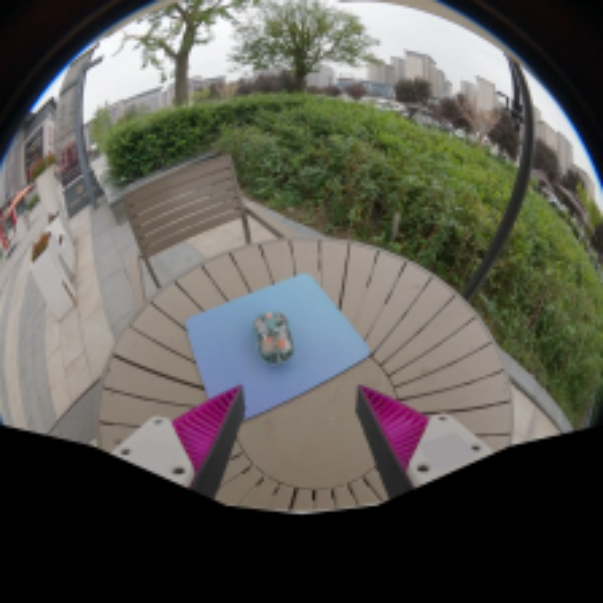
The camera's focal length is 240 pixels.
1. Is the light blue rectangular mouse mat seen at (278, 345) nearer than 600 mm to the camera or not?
Yes.
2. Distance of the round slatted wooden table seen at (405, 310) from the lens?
432 mm.
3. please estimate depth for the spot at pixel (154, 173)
2256 mm.
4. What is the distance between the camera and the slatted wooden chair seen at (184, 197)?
777 mm.
